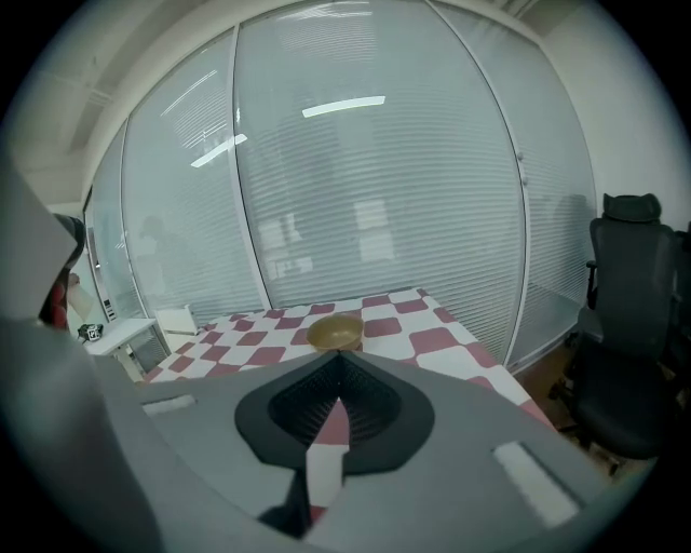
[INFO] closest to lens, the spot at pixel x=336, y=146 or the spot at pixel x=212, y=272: the spot at pixel x=336, y=146
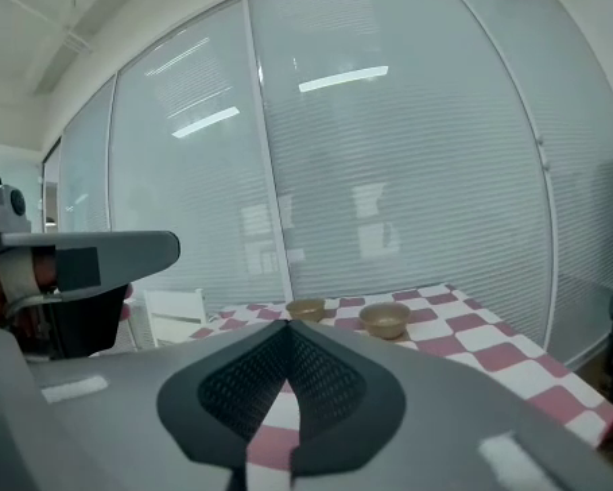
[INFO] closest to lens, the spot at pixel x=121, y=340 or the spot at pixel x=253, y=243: the spot at pixel x=253, y=243
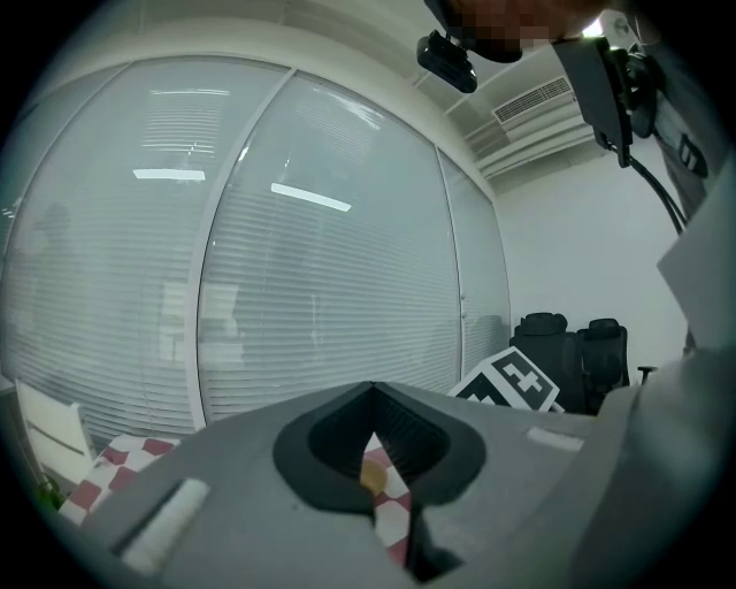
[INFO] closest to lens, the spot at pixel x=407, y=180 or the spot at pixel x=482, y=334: the spot at pixel x=407, y=180
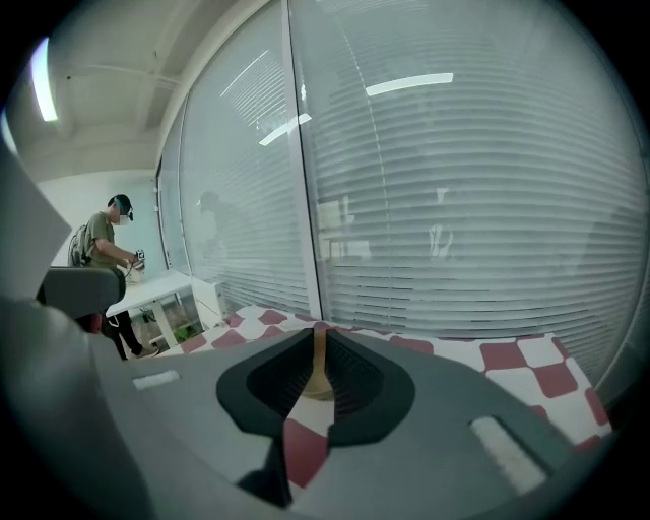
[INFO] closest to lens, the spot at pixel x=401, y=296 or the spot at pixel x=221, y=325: the spot at pixel x=401, y=296
